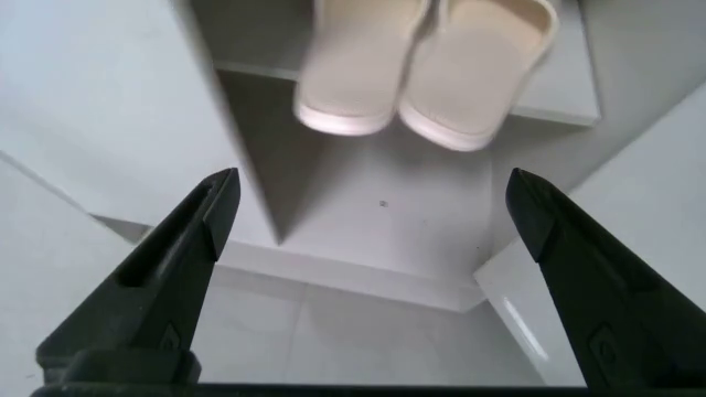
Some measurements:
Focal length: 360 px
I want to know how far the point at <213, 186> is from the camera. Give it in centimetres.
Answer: 11.0
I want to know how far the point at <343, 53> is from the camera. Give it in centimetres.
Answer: 28.1
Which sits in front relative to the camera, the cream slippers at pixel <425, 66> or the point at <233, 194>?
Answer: point at <233, 194>
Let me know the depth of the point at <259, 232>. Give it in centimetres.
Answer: 42.3
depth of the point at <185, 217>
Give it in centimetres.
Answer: 9.7
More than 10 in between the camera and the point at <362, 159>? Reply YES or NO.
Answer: YES
